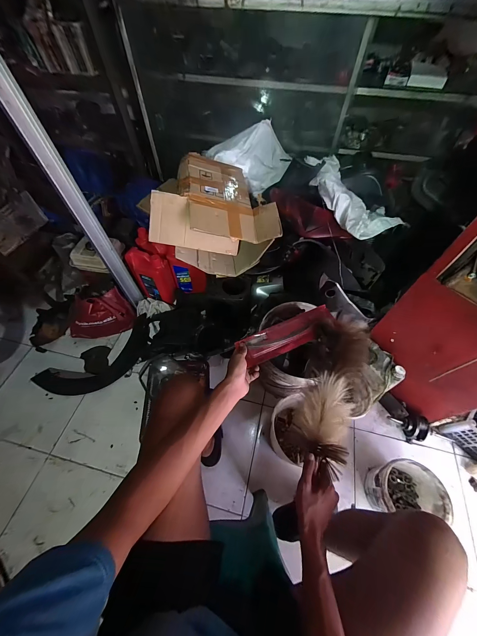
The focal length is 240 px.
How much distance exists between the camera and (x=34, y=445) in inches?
41.39

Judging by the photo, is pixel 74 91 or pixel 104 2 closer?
pixel 104 2

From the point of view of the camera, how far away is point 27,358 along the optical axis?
4.149 ft

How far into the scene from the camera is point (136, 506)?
0.344 metres

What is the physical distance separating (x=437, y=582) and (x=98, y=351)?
4.637 ft

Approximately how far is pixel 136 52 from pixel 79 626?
5.866 ft

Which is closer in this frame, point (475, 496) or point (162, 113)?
point (475, 496)

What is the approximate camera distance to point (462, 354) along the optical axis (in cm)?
77.6

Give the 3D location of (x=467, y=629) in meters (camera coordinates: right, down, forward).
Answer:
(0.742, 1.010, 0.773)

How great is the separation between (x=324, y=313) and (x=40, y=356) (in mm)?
1443

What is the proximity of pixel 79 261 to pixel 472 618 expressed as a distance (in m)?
2.067

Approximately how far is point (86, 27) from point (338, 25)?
1125 mm

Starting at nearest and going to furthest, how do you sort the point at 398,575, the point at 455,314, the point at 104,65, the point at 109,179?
the point at 398,575
the point at 455,314
the point at 104,65
the point at 109,179

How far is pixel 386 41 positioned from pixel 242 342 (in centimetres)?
181.0

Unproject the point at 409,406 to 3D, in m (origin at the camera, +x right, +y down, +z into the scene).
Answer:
(0.732, 0.379, 1.024)

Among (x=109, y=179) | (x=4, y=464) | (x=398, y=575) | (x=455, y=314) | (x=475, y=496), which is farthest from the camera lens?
(x=109, y=179)

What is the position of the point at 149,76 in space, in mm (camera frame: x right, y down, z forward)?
(-442, -1202, 1186)

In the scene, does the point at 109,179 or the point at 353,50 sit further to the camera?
the point at 109,179

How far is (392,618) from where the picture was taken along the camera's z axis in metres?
0.387

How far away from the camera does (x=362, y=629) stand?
396 millimetres

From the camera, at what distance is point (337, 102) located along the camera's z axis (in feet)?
4.304

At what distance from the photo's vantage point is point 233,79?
125.8cm

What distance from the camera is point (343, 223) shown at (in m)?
0.986
